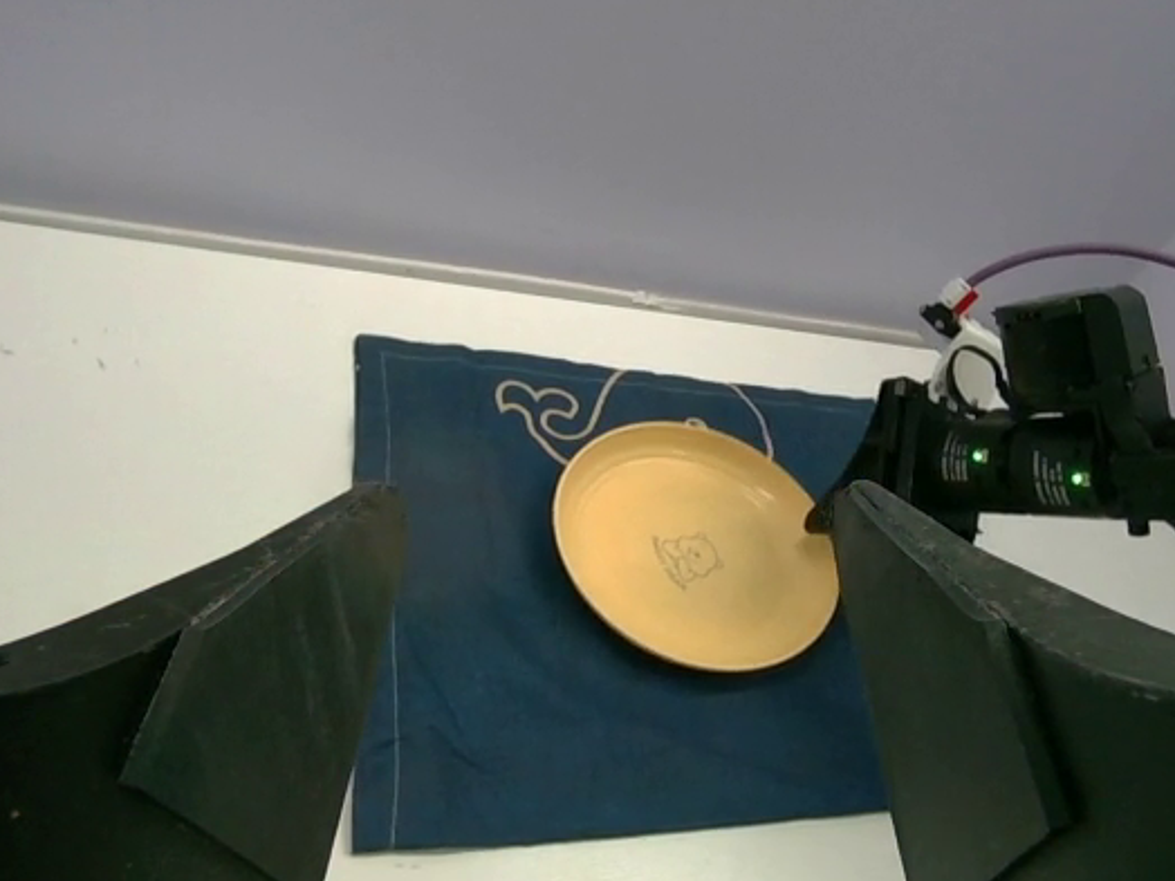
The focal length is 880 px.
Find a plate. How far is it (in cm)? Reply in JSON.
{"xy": [682, 541], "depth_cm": 60.6}
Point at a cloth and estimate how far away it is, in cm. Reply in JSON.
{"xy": [523, 727], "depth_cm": 47.0}
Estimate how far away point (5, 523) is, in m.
0.456
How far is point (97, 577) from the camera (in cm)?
45.2
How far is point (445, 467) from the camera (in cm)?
58.4
